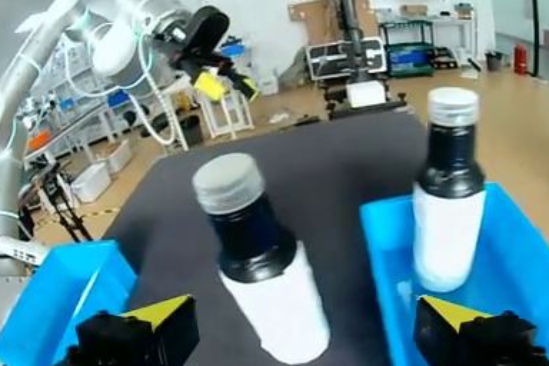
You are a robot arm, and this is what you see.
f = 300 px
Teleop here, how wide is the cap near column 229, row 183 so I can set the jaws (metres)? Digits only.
0.040
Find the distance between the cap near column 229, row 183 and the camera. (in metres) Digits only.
0.161
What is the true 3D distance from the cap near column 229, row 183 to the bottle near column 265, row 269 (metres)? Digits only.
0.063
